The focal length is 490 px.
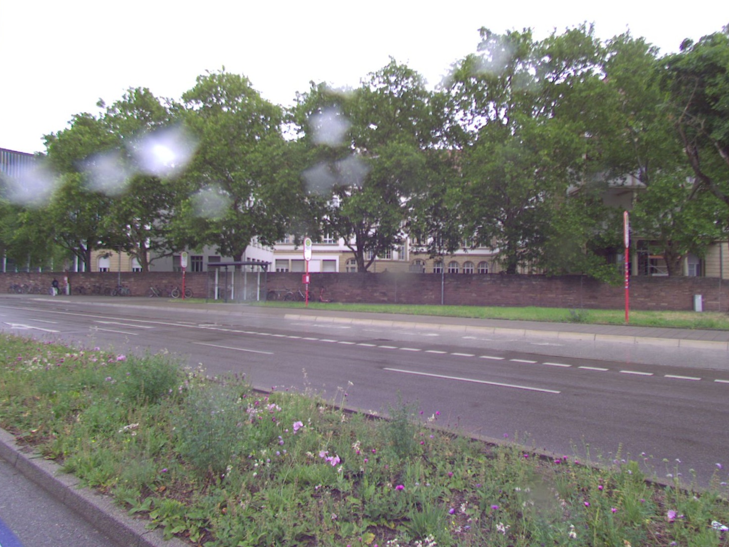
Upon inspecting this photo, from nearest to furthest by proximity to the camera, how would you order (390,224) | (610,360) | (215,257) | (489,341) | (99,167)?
(610,360), (489,341), (390,224), (99,167), (215,257)

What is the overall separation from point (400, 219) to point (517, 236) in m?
9.25

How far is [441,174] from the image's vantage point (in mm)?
33609

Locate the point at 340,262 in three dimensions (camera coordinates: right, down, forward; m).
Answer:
(-3.34, -1.56, 69.93)

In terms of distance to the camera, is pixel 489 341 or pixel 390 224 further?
pixel 390 224

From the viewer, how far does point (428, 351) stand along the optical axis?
11631 millimetres

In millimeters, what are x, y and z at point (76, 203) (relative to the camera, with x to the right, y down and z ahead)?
(-22924, -5435, 39427)

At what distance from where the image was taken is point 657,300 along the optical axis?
33.8 m

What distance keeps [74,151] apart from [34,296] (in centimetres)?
2054

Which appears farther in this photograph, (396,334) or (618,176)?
(618,176)

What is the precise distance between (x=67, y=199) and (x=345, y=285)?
21656mm

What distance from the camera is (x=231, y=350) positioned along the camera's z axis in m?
11.0

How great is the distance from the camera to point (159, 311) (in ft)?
94.8

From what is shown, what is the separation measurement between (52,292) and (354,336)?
43.0m

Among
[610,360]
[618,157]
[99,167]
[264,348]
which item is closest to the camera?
[610,360]

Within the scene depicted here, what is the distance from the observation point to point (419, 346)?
13.0 meters

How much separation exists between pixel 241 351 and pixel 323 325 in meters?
9.06

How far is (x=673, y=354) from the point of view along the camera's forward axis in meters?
12.3

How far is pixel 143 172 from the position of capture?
38.1 metres

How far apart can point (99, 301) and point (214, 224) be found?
14871 mm

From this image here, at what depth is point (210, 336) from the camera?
1432 centimetres

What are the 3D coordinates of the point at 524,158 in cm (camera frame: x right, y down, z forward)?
(925, -643, 2824)

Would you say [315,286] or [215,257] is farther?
[215,257]
